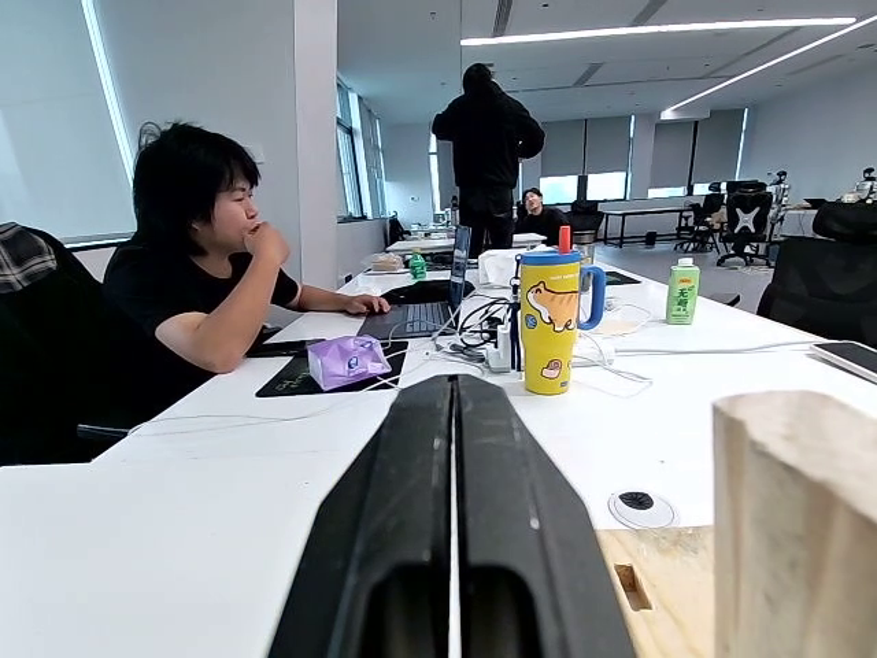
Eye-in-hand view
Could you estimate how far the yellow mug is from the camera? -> 23.3 inches
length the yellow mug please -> 8.1 inches
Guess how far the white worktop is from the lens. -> 15.3 inches
